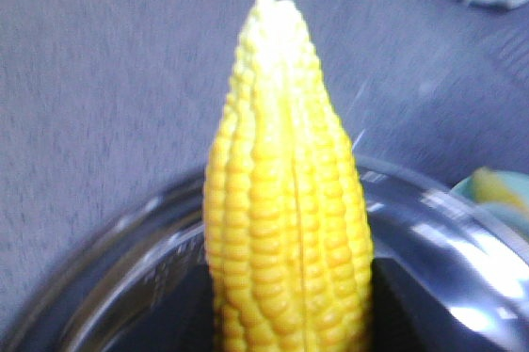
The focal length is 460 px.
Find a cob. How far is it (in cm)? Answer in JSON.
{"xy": [289, 245], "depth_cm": 9.7}
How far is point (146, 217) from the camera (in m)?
0.181
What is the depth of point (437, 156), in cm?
42.1
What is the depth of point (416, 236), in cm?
19.6
